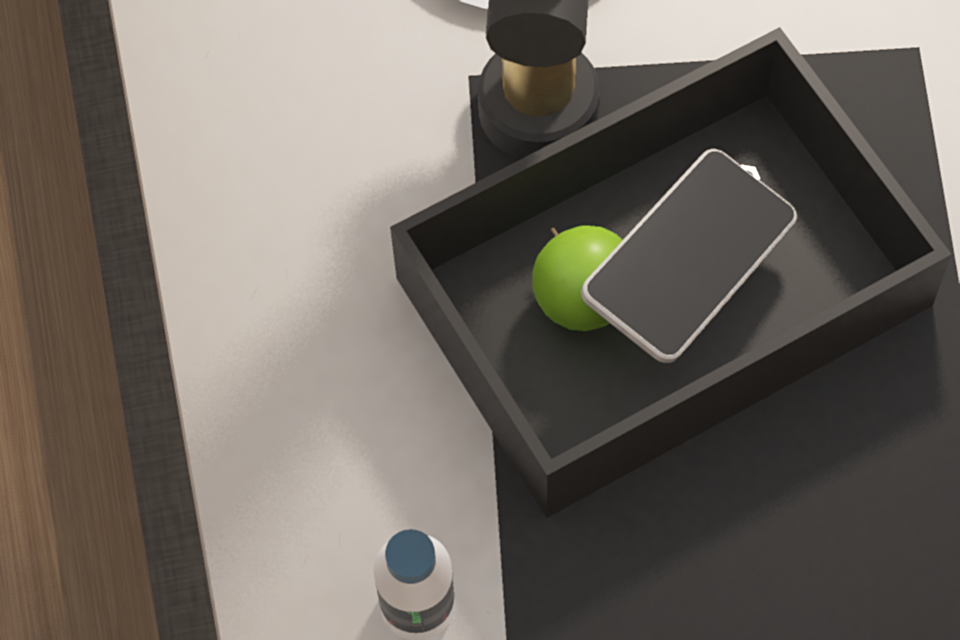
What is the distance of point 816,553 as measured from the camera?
1441 millimetres

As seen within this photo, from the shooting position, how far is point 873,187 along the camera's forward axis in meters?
1.490

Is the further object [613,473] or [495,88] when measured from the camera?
[495,88]

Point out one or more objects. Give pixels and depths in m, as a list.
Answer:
- bottle [414,585]: 1.353 m

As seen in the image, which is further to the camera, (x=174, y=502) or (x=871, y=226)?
(x=174, y=502)

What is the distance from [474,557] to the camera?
1446 millimetres

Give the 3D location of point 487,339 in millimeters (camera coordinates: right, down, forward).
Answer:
(5, 13, 1508)

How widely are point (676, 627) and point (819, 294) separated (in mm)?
253

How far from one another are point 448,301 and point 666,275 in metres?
0.141

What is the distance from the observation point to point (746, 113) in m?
1.579

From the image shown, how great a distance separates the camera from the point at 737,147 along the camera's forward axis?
1567 millimetres

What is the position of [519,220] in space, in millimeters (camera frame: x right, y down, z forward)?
(27, -68, 1541)

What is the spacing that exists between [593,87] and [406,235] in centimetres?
18.7

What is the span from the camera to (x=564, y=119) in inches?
60.76

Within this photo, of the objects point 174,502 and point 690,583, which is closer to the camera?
point 690,583

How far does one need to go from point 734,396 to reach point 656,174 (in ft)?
0.617

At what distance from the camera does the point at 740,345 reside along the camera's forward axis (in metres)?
1.502

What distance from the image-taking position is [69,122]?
2.313 metres
